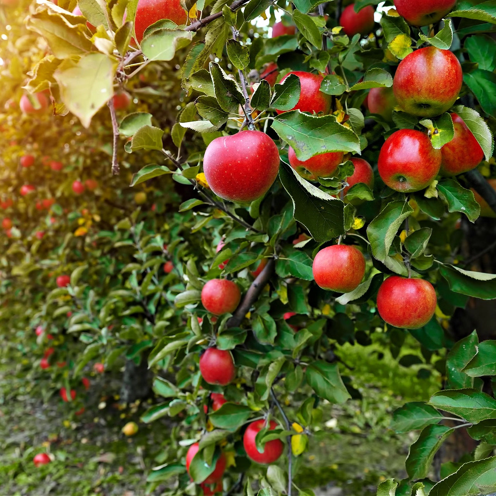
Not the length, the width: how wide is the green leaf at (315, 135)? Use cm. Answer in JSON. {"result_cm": 4.1}
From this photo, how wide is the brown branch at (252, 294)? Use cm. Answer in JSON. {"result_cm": 2.1}
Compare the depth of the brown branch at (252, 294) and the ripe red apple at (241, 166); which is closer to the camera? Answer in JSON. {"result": "ripe red apple"}
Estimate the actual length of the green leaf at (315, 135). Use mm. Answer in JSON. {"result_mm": 84}
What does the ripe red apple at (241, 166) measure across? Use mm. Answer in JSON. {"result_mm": 76}
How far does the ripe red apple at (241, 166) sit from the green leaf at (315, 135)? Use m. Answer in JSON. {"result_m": 0.080}
